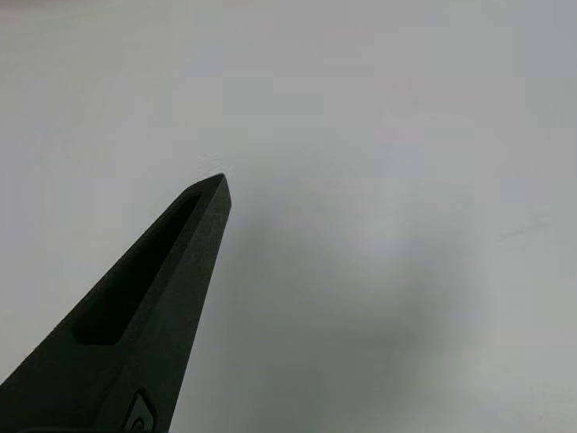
Need depth of pixel x=302, y=202 from the camera. Tell me briefly.
The depth is 277 mm.
Distance of pixel x=556, y=12 from camera < 200 mm?
No
How far away from the viewer does pixel x=331, y=67 sit? Tell me briefly.
312 mm, roughly.
Estimate the camera's range to pixel x=286, y=98. Tell me briefly.
About 305 mm from the camera.
